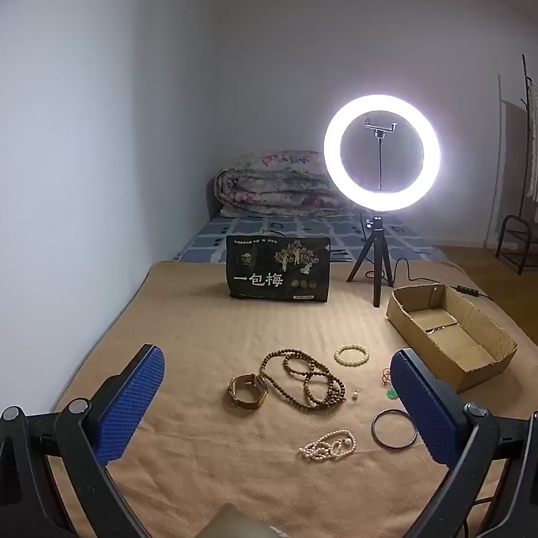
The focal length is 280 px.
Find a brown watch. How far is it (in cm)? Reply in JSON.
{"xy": [247, 391], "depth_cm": 39.3}
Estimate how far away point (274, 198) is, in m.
1.336
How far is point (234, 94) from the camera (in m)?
1.496
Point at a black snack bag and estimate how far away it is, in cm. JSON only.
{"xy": [278, 268], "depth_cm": 61.9}
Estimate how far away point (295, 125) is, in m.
1.586
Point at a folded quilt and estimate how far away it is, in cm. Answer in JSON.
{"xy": [274, 181], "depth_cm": 130.4}
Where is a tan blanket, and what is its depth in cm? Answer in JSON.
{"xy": [193, 329], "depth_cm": 53.5}
